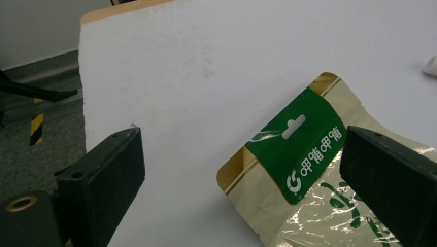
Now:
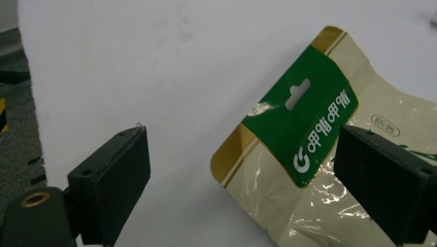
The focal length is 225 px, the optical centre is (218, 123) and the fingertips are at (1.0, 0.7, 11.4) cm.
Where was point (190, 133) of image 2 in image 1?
[203, 152]
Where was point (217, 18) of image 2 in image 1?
[235, 59]
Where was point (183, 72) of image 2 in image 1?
[203, 103]
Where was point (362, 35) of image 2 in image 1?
[358, 81]
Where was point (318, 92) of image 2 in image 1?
[313, 126]
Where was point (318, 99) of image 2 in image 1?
[312, 132]
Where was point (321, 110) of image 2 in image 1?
[314, 141]
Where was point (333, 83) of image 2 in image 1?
[326, 120]
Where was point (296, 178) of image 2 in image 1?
[288, 196]
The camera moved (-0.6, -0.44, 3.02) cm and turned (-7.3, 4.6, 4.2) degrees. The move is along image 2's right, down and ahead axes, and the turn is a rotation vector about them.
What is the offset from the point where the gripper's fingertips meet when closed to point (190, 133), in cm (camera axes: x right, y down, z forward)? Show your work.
Match in image 1: (203, 152)
Lens distortion: small
Without the rotation = (203, 152) rotated by (7.3, -4.6, -4.2) degrees = (186, 125)
Parallax in y = 125 - 133 = -8 px, too small to triangulate
Depth ≈ 14.1 cm
Right of the camera = (x - centre x) · depth / focal length = (190 - 218) · 14.1 / 225 = -1.8 cm
Down from the camera = (y - centre y) · depth / focal length = (133 - 123) · 14.1 / 225 = 0.6 cm
From the fingertips = (right, down, depth) - fingertips = (-1.8, 0.6, 14.1) - (1.0, 0.7, 11.4) = (-2.8, -0.1, 2.7) cm
Between the fingers? no
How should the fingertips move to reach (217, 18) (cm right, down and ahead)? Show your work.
Match in image 1: (235, 59)
Lens distortion: small
Without the rotation = (235, 59) rotated by (7.3, -4.6, -4.2) degrees = (211, 26)
Parallax in y = 26 - 18 = 8 px, too small to triangulate
Depth ≈ 19.8 cm
Right of the camera ≈ -0.1 cm
Down from the camera ≈ -9.4 cm
From the fingertips = (right, down, depth) - fingertips = (-0.1, -9.4, 19.8) - (1.0, 0.7, 11.4) = (-1.1, -10.1, 8.4) cm
Between the fingers? no
